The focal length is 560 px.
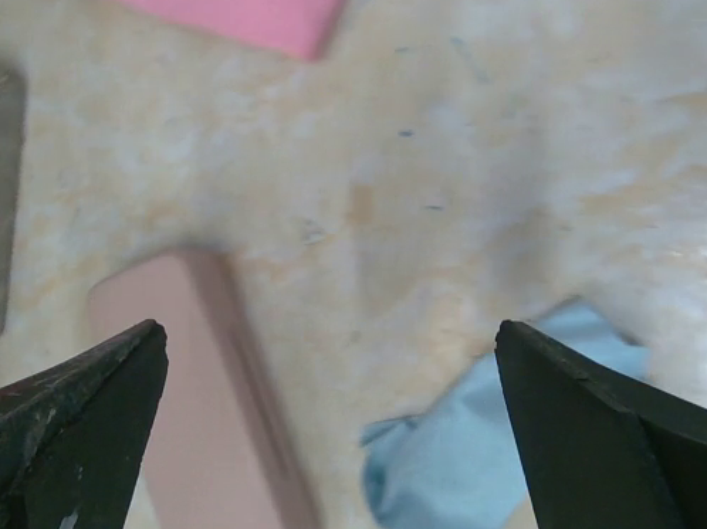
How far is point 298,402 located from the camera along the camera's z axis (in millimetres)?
269

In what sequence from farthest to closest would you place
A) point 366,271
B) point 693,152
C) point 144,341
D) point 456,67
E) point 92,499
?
point 366,271
point 456,67
point 693,152
point 144,341
point 92,499

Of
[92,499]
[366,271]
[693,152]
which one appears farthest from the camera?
[366,271]

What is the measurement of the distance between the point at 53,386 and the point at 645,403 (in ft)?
0.328

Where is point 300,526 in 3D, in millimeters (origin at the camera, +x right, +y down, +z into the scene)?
(-24, 121, 256)

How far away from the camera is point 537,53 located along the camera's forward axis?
0.218 metres

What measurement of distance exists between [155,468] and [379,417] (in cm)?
11.1

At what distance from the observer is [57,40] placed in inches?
11.73

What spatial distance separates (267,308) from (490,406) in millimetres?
112

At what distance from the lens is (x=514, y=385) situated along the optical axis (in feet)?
0.447

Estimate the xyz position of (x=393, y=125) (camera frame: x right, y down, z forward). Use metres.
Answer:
(0.017, -0.060, 0.240)

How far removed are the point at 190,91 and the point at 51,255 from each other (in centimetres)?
12.9

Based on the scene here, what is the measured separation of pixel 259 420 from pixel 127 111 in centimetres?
17.2

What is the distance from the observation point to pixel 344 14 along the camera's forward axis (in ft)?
0.796

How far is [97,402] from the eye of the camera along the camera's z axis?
106mm

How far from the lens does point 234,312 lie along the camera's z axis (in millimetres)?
265

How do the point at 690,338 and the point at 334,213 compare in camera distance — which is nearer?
the point at 690,338

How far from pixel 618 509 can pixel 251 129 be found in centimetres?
22.3

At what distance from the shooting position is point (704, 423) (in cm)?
8.1

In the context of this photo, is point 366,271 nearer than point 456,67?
No

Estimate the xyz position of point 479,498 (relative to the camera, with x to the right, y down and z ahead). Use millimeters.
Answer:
(53, 98, 234)

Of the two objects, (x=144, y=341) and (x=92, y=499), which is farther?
(x=144, y=341)

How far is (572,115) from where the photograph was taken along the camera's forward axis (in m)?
0.216
